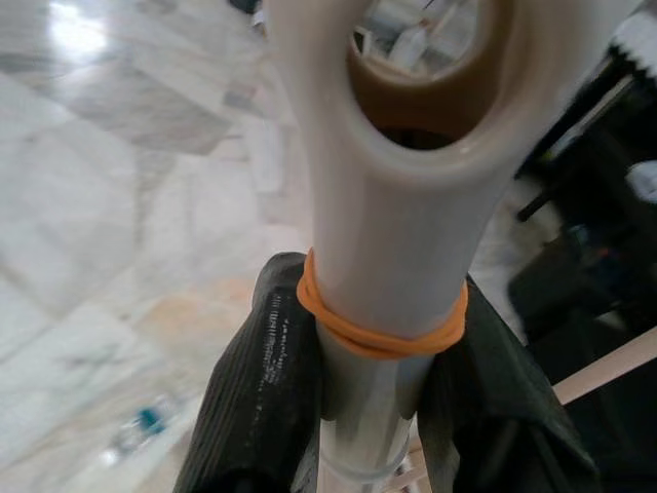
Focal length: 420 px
Find the depth of the broom handle at pixel (385, 205). Report lengths in centimeters. Number only.
5.8
How far is the orange elastic at pixel (375, 331) from me, looking through this camera? Report lengths in centimeters. Number only.
5.9
How much distance separates the camera from the spot at (46, 358)? Report lengths in centimeters. Number only.
70.8
